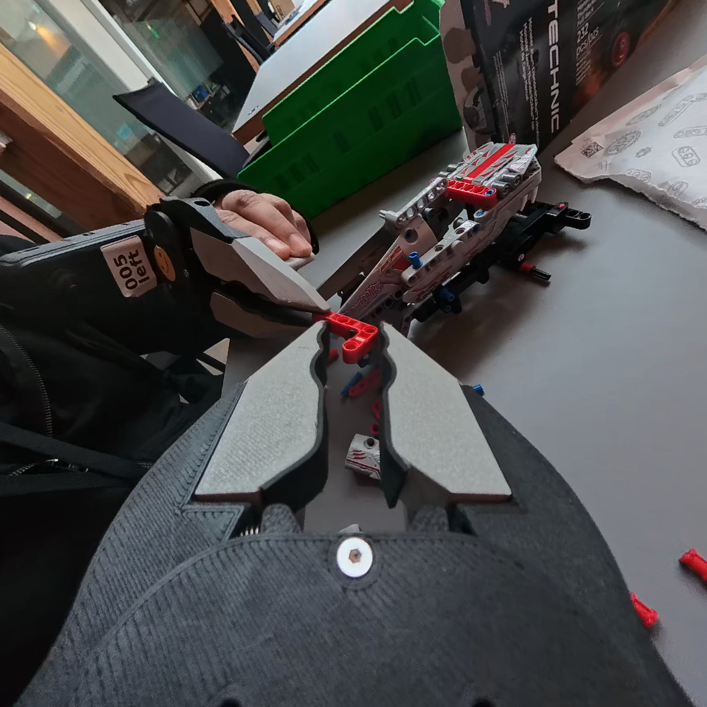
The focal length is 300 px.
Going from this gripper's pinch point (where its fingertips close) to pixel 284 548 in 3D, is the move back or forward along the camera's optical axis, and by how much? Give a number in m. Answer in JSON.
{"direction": "back", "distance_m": 0.102}

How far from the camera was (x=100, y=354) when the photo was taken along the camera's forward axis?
33.5 cm

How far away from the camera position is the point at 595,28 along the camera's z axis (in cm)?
23.1

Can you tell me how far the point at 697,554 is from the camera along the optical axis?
0.363 feet

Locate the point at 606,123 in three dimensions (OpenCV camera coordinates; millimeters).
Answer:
(199, -181, 234)

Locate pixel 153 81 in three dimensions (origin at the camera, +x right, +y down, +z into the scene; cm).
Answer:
(-80.2, -109.2, 119.1)

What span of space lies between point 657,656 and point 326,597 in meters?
0.048

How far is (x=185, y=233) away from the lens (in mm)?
186

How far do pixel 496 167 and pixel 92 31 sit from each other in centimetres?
557.4

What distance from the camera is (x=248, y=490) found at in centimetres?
6.4

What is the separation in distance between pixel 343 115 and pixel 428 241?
263 mm

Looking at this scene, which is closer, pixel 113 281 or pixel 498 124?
pixel 113 281

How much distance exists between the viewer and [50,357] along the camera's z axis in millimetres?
293

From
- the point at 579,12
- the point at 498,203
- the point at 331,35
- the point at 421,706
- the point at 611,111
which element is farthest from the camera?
the point at 331,35

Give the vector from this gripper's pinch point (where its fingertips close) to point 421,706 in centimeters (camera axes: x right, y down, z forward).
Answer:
(0.9, 5.7, -11.6)

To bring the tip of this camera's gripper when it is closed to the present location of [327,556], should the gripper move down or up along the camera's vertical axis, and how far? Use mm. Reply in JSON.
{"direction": "down", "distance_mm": 48}

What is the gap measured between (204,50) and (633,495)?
24.191 feet

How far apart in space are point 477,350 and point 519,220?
3.97 inches

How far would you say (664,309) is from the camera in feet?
0.525

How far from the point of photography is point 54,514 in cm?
23.6

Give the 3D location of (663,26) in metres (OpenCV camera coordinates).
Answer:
(0.280, -0.295, 0.268)

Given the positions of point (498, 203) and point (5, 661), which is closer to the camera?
point (498, 203)

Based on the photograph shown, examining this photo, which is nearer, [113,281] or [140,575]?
[140,575]

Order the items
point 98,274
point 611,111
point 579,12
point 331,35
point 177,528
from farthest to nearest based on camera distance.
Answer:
point 331,35
point 611,111
point 579,12
point 98,274
point 177,528

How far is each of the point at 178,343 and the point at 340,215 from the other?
0.977ft

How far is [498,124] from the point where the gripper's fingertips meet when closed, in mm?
206

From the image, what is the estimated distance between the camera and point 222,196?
0.226m
